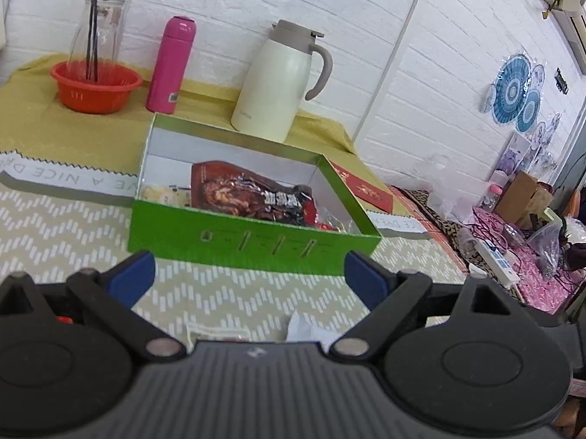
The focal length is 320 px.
Judging by the image, how wide do you think the green box near [180, 234] is? (in mm) Return JSON.
Answer:
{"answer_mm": 306}
What's the distance to the dark red snack packet near [223, 187] from the camera position? (in mm) Return JSON.
Answer:
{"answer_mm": 345}
Could you figure out which of the pink bottle near [180, 30] and the red basket near [80, 96] is farther away? Return JSON.
Answer:
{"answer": "pink bottle"}
